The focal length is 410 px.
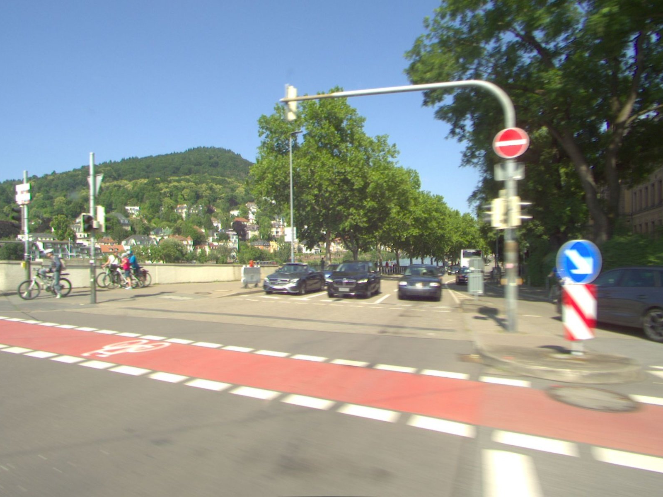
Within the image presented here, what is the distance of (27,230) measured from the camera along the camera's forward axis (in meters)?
14.2

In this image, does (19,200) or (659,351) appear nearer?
(659,351)

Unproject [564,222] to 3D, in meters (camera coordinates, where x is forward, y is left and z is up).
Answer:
(22.66, -12.88, 1.40)

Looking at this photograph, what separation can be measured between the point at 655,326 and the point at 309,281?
1344 cm

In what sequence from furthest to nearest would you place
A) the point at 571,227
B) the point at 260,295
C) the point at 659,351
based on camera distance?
the point at 571,227
the point at 260,295
the point at 659,351

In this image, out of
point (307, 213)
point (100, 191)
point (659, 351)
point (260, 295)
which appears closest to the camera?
point (659, 351)

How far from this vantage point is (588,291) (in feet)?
18.7

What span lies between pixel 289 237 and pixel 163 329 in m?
17.4

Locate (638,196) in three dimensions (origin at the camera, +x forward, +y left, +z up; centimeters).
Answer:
(5643, -4206, 688)

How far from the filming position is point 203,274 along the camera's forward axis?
25070mm

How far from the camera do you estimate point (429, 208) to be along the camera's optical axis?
53.5 m

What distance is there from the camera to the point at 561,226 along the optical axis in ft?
73.4

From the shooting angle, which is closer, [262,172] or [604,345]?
[604,345]

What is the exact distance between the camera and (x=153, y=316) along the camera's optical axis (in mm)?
10733

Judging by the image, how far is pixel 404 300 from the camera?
16.7m

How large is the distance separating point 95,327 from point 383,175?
26.7 metres

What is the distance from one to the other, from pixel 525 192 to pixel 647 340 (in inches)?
616

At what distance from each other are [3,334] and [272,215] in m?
29.0

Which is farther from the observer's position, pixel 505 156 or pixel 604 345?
pixel 505 156

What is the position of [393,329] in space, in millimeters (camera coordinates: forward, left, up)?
(9235, -1394, -1770)

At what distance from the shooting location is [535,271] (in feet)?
89.2

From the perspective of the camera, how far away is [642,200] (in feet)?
183

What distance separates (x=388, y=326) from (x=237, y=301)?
7069 millimetres
